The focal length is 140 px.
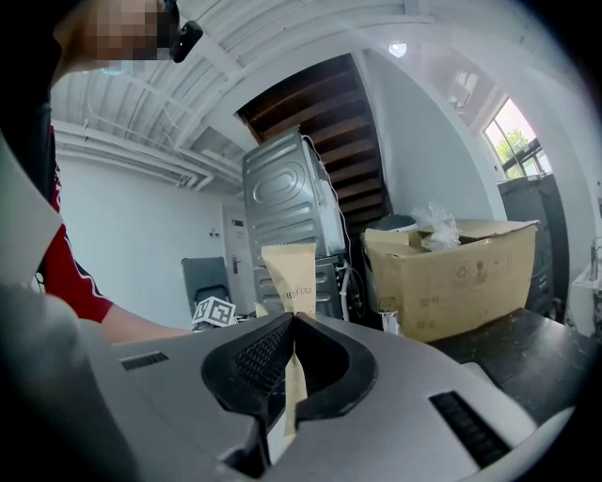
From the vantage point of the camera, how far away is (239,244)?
248.3 cm

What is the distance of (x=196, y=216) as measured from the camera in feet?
6.046

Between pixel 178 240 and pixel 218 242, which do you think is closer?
pixel 178 240

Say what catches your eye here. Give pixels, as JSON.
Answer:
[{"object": "box", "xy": [460, 274]}]

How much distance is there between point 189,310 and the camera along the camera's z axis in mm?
1448

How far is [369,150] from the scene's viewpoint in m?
1.388

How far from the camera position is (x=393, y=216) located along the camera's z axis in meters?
1.084

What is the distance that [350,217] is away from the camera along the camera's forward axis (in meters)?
2.281

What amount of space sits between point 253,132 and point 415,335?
1.988 meters

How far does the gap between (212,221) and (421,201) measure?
2.712m

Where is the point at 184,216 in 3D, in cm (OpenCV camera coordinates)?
(-163.6, -34.0, 168.7)

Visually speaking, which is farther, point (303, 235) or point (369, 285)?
point (369, 285)

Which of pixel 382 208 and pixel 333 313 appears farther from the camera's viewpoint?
pixel 382 208

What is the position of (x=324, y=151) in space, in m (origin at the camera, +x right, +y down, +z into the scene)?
(0.293, -1.092, 1.551)

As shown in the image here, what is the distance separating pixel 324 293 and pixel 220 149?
7.223 ft

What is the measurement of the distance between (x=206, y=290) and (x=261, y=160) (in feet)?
5.451

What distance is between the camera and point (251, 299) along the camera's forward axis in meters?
2.408

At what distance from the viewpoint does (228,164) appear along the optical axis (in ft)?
5.516
